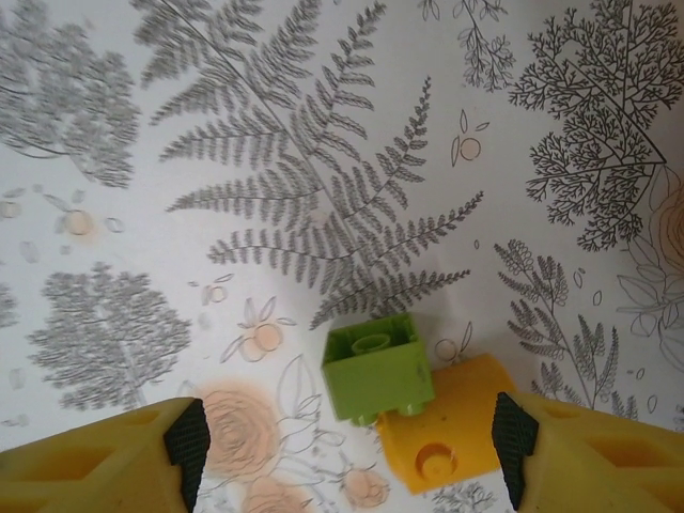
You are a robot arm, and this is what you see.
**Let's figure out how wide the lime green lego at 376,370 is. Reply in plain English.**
About 3.1 cm, judging by the image.

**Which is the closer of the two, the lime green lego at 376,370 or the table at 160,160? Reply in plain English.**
Going with the lime green lego.

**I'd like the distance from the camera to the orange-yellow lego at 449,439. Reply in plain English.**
13.0 cm or so.

